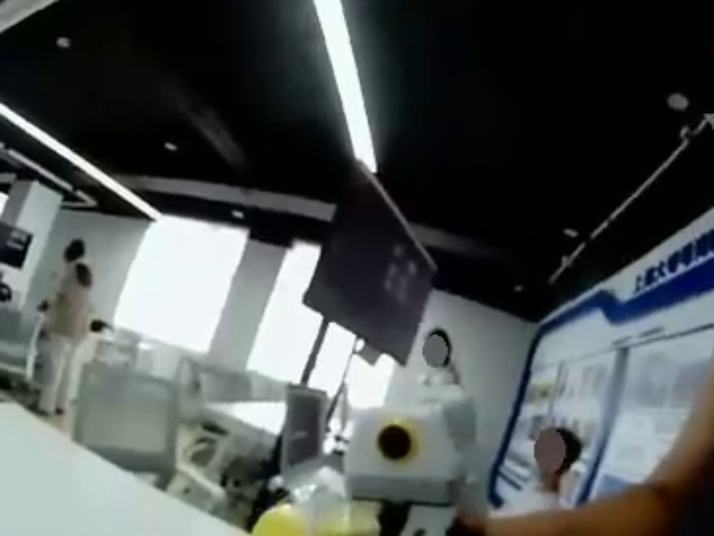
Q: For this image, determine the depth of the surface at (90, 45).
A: Depth: 7.5 feet.
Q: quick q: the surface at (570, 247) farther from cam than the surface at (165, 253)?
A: No.
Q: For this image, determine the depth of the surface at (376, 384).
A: 13.1 feet or so.
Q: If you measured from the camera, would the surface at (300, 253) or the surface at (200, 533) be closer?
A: Looks like the surface at (200, 533).
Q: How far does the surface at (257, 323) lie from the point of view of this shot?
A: The depth is 15.5 feet.
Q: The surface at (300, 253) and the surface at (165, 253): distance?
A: That's roughly 6.0 feet.
